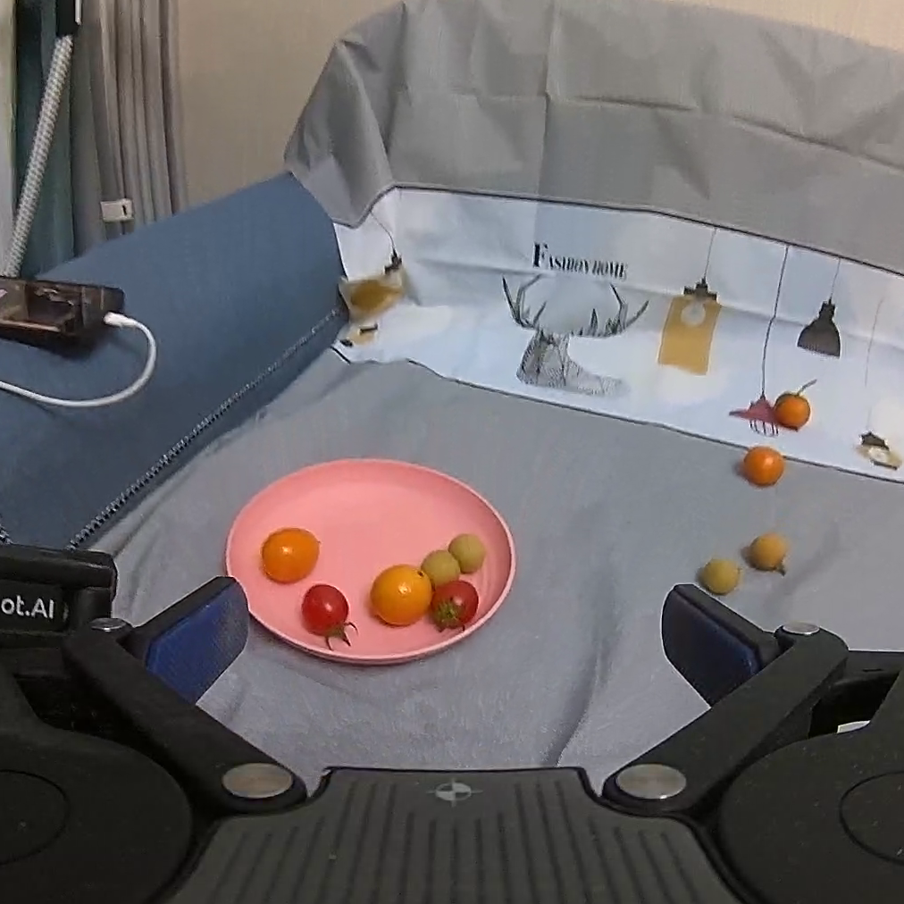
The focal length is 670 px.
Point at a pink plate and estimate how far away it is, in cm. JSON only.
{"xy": [374, 498], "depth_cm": 51.9}
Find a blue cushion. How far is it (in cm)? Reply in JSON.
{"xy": [213, 333], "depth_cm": 54.5}
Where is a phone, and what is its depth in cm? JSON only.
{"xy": [21, 311], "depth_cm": 39.9}
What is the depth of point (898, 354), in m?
0.698
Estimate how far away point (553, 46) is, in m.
0.695
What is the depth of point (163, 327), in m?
0.490
